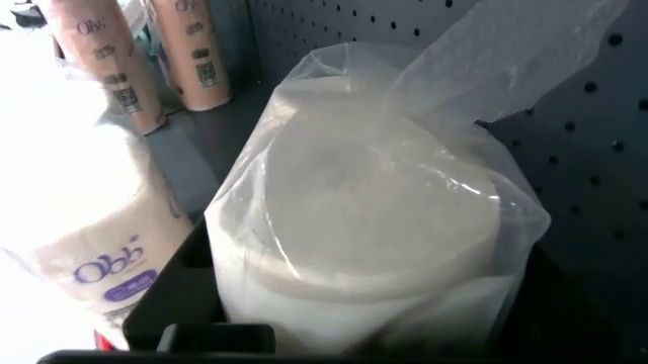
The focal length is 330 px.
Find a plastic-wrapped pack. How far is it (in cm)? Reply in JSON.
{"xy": [95, 229], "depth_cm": 13.6}
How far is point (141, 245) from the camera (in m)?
0.155
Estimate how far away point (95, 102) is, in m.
0.199
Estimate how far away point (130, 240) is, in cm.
14.9
